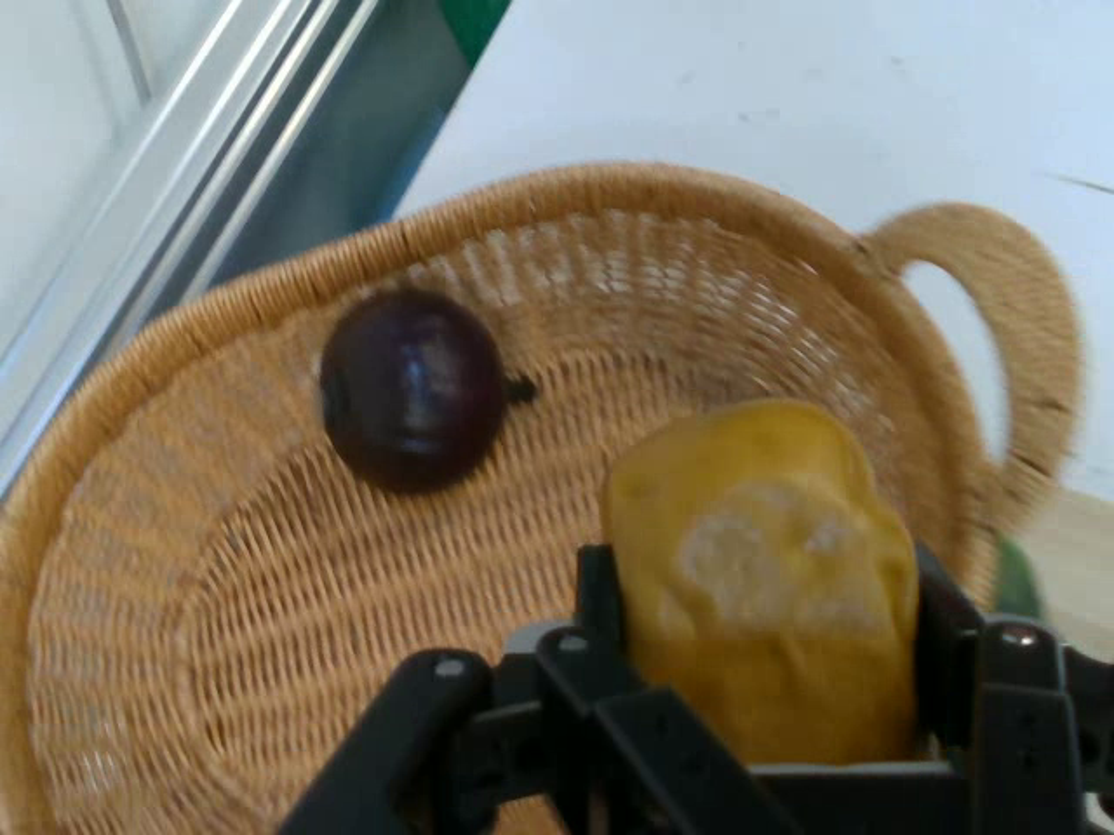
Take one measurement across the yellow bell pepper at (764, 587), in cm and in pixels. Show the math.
Real span ≈ 4.4 cm
Edge pixels: (625, 606), (917, 568)
Span in the image = √((917 - 625)² + (606 - 568)²) = 294 px
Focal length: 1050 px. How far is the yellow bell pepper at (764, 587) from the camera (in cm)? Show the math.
Distance = focal length · real span / span in the image = 1050 · 4.4 / 294 = 15.7 cm
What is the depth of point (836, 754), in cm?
14.9
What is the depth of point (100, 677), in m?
0.423
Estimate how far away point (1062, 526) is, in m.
0.387
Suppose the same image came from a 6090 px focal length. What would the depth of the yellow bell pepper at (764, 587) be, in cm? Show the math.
Distance = focal length · real span / span in the image = 6090 · 4.4 / 294 = 91.1 cm
